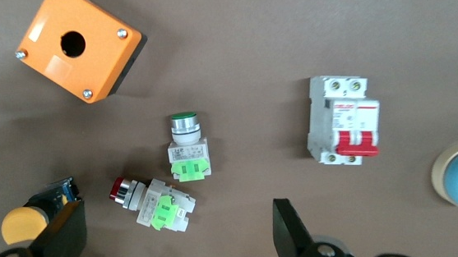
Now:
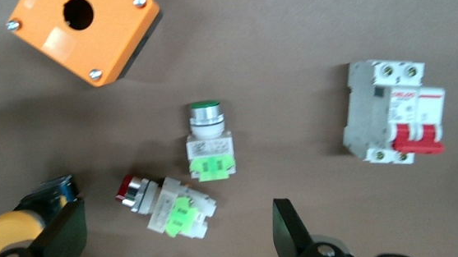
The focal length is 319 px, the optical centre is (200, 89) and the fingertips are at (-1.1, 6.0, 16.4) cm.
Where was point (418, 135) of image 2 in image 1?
[357, 141]
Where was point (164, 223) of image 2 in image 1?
[150, 218]
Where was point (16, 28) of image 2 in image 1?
[23, 57]
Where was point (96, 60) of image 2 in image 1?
[88, 82]
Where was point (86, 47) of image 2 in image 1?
[80, 71]
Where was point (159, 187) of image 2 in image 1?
[146, 187]
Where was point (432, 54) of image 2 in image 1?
[380, 69]
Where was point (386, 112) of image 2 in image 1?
[331, 121]
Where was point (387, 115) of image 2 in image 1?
[332, 123]
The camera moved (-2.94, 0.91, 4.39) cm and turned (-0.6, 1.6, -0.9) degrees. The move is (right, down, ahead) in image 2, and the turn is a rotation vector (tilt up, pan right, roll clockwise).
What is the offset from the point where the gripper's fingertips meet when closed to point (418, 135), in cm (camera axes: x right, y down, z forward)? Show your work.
Match in image 1: (357, 141)
Lens distortion: small
Corrected for the turn = (357, 141) rotated by (0.6, -1.6, 0.9) degrees = (345, 139)
Shift in x = 345 - 418 = -73 px
Pixels from centre = 345 - 200 = 145 px
Depth = (focal length * move right - pixels from centre * move ahead) / shift = (319 * (-2.94) - 145 * 4.39) / (-73) = (-937.86 - 636.55) / (-73) = -1574.41 / (-73) = 21.6 cm
Right of the camera ≈ 14.9 cm
Down from the camera ≈ 3.2 cm
Offset = (right, down, depth) - fingertips = (14.9, 3.2, 21.6) - (-1.1, 6.0, 16.4) = (16.0, -2.8, 5.2) cm
Would closing now pinch that exact spot? no
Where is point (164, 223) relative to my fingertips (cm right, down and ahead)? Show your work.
Match in image 1: (150, 218)
Lens distortion: small
Corrected for the turn = (150, 218) rotated by (0.6, -1.6, 0.9) degrees = (139, 214)
Shift in x = 139 - 164 = -25 px
Pixels from centre = 139 - 200 = -61 px
Depth = (focal length * move right - pixels from centre * move ahead) / shift = (319 * (-2.94) - (-61) * 4.39) / (-25) = (-937.86 - (-267.79)) / (-25) = -670.07 / (-25) = 26.8 cm
Right of the camera = (x - centre x) * depth / focal length = (164 - 200) * 26.8 / 319 = -3.0 cm
Down from the camera = (y - centre y) * depth / focal length = (223 - 89) * 26.8 / 319 = 11.3 cm
Offset = (right, down, depth) - fingertips = (-3.0, 11.3, 26.8) - (-1.1, 6.0, 16.4) = (-1.9, 5.3, 10.4) cm
Would closing now pinch that exact spot? no
